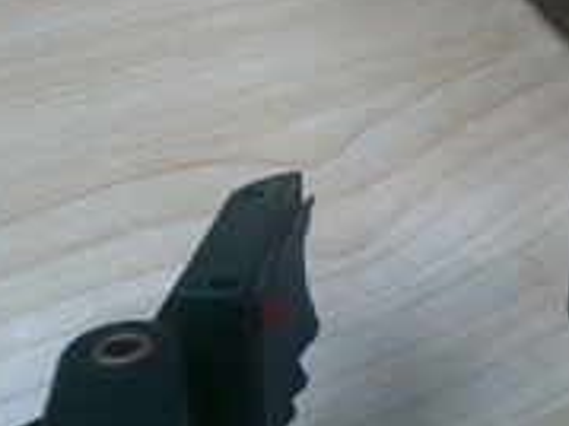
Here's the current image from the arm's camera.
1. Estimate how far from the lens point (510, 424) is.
0.123 metres
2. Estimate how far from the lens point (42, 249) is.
0.151 metres
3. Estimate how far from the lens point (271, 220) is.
0.090 metres
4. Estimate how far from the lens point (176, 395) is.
0.066 metres
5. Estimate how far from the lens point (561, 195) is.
0.150 metres
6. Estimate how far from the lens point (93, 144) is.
0.167 metres
